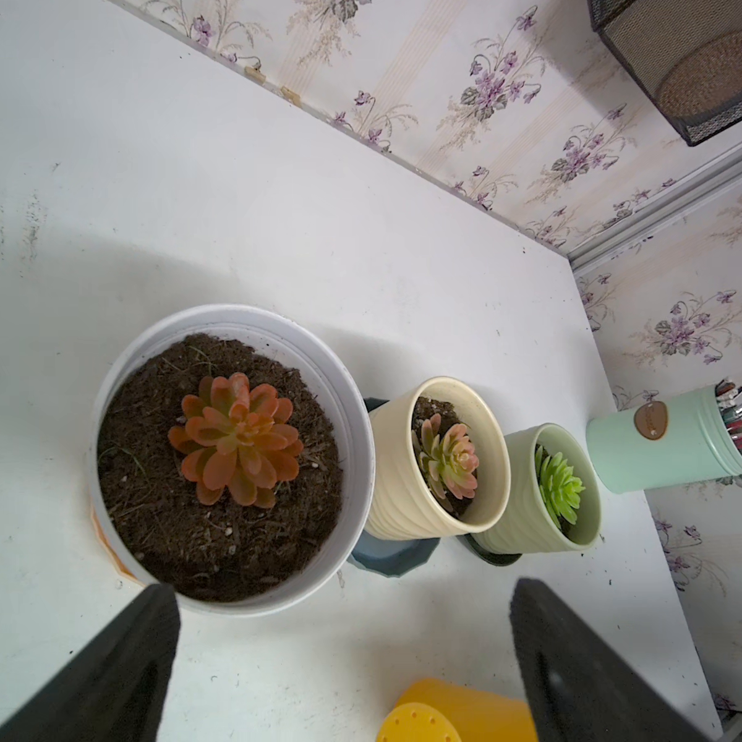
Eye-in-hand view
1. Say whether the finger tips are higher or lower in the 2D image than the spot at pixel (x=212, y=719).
Higher.
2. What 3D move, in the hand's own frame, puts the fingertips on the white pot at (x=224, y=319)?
Left 0.063 m, up 0.012 m, forward 0.136 m.
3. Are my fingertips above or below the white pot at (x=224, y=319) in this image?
Below.
